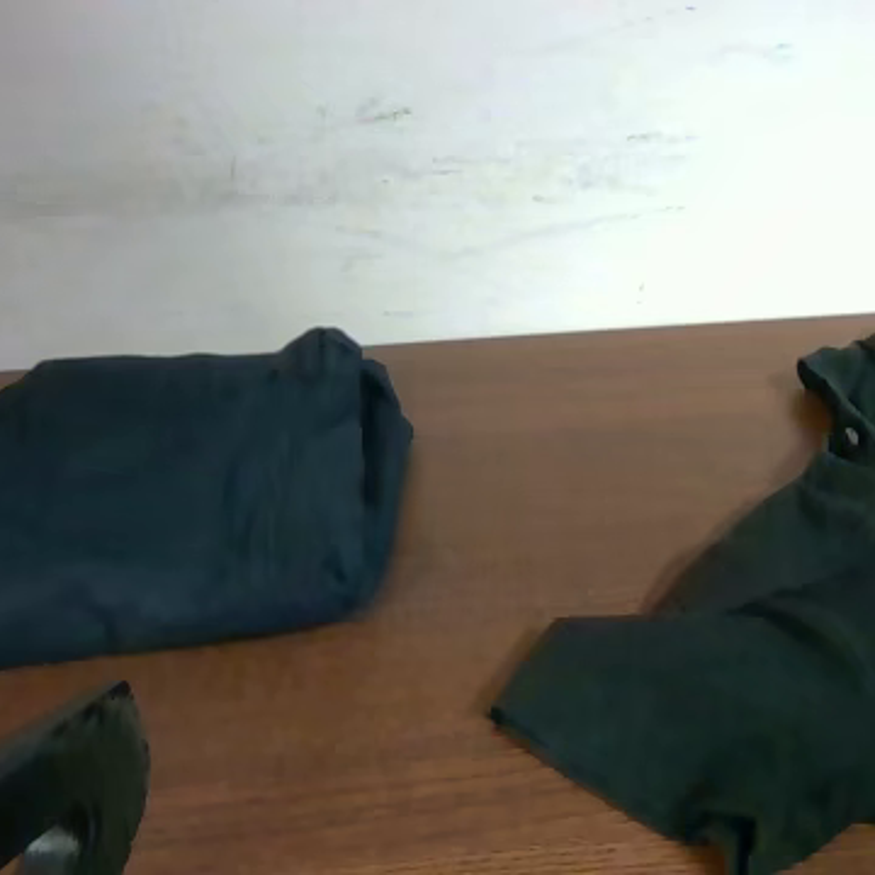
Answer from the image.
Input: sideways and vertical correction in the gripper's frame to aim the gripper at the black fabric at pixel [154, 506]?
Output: left 178 mm, down 120 mm
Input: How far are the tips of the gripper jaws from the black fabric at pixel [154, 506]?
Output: 328 mm
